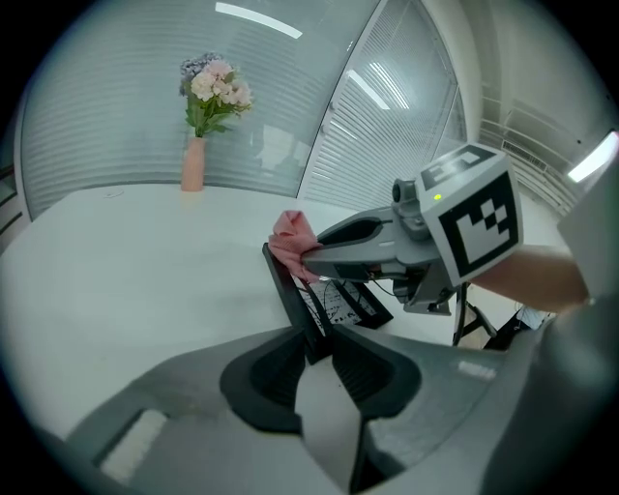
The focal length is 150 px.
In this picture, how far from the camera is point (422,132)? Answer in a sentence.
Its depth is about 26.3 inches.

Camera-to-point (377,292) range? Tell me briefly.
8.3 inches.

How much is the distance from point (422,132) to point (244,136)? Tell me briefly.
~42.2 inches

Is it the case that point (244,136) is closer to the camera than point (403,156)? Return a boolean.
True

What distance is point (272,265) from the camera at? Answer in a sentence.
Point (272,265) sits about 6.4 inches away.

point (213,305) further than 8 inches from cam
Return a boolean.
False

